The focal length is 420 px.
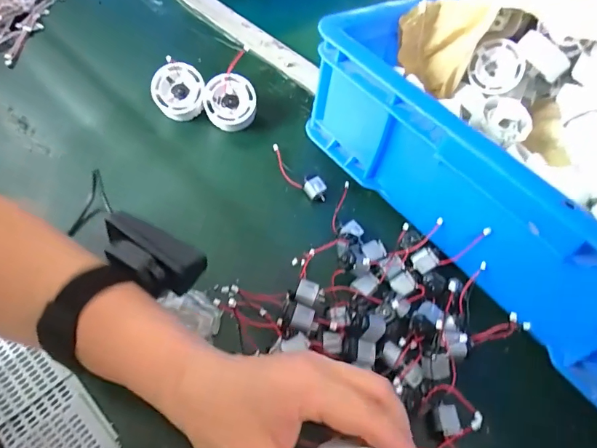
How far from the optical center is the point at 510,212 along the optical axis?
0.919ft

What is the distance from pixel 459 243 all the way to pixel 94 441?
0.31 m

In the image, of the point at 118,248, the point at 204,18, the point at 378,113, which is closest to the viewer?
the point at 118,248

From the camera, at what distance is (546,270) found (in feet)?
0.93

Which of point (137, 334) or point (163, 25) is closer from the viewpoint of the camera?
point (137, 334)

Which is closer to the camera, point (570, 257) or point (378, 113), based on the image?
point (570, 257)

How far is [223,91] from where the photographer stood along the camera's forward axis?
0.45 metres

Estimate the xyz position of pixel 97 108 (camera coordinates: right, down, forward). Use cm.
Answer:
(-22.3, -12.8, 46.2)

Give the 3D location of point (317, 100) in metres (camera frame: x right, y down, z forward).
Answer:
(0.019, -0.123, 0.411)

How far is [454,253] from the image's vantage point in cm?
35.4

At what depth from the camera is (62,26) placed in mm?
532

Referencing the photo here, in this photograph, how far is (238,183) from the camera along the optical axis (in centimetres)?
42.6

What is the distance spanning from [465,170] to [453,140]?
0.03m

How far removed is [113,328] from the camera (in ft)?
0.79

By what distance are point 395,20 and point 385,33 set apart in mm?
19

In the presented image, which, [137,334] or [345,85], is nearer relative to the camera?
[137,334]

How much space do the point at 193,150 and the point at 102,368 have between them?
0.861 ft

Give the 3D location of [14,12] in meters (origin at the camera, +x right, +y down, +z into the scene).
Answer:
(-0.357, -0.267, 0.523)

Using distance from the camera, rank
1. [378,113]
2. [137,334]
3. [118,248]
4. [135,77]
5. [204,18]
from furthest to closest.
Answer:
[204,18]
[135,77]
[378,113]
[118,248]
[137,334]

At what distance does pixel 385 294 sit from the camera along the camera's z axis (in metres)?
0.35

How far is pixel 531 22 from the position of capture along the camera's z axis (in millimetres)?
415

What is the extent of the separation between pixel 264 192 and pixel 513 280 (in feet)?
0.78

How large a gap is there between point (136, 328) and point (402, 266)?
226mm
